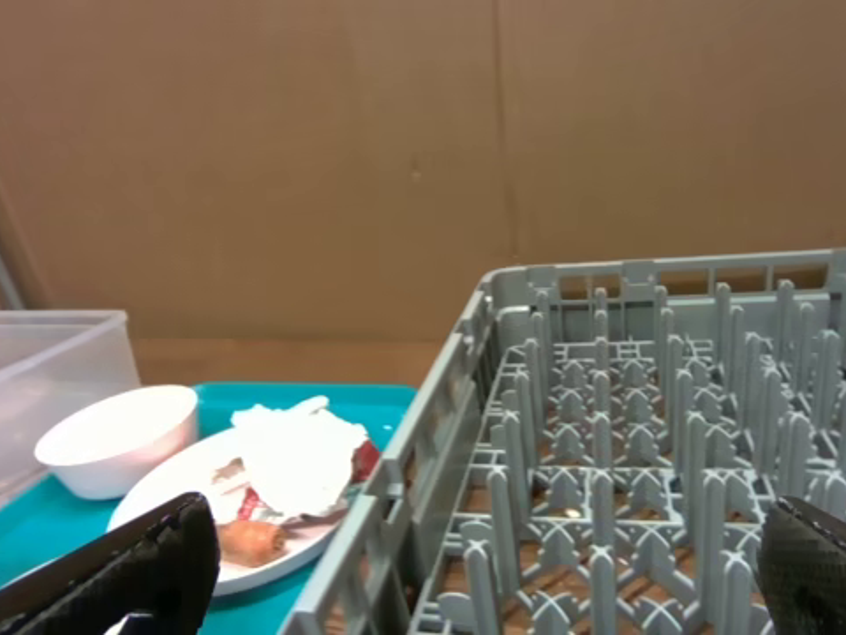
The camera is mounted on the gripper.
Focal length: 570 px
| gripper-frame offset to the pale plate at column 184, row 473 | Left 24.6 cm, down 23.5 cm and forward 29.0 cm. |
